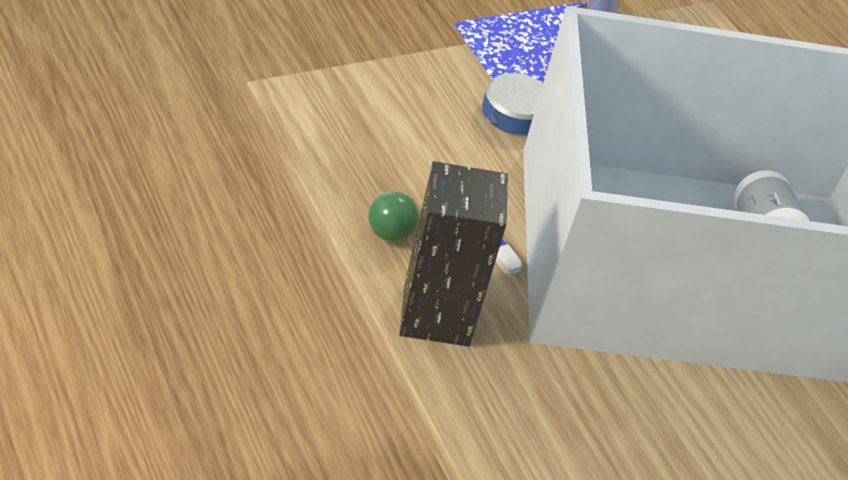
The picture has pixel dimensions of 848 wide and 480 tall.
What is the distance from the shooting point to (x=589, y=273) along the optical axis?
4.188 feet

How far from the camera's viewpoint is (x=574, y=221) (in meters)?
1.22

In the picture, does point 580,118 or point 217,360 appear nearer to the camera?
point 580,118

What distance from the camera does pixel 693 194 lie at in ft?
5.11

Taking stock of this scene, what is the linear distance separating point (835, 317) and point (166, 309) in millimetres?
1167

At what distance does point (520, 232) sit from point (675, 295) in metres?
0.23

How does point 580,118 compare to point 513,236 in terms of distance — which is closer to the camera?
point 580,118

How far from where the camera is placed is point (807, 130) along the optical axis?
59.54 inches

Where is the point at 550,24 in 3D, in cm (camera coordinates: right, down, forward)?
(17.3, -29.5, 174.9)

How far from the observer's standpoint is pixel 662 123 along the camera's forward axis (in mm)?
1511

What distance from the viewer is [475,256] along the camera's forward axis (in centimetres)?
124.0

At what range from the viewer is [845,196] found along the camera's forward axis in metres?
1.55

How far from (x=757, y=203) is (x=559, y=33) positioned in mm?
300

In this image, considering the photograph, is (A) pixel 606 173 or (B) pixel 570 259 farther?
(A) pixel 606 173

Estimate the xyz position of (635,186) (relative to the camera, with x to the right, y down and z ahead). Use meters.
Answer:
(0.256, -0.065, 1.549)

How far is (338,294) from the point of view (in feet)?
7.20
